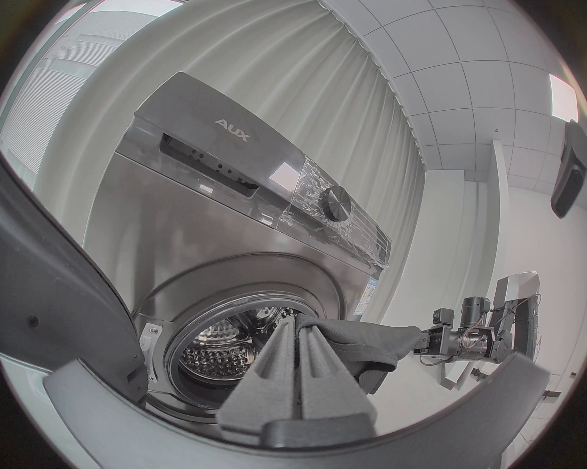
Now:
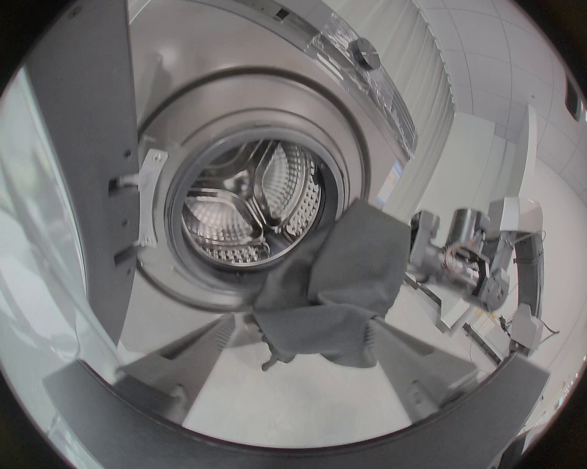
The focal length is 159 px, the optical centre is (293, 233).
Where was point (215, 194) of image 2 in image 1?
hidden
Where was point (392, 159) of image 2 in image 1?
[366, 278]
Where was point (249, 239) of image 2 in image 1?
[236, 340]
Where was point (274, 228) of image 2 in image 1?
[261, 328]
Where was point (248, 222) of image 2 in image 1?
[234, 326]
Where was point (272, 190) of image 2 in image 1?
hidden
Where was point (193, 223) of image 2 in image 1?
hidden
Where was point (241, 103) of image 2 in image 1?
[221, 286]
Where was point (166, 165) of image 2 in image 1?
[162, 335]
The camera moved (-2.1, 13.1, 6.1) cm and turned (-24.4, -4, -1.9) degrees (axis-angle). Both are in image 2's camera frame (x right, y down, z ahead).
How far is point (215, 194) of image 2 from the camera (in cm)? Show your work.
Match in image 1: hidden, so can't triangulate
Depth by eye ~ 44.9 cm
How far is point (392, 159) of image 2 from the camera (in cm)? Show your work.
Match in image 1: (366, 278)
Lens distortion: too large to triangulate
Depth by eye ~ 30.5 cm
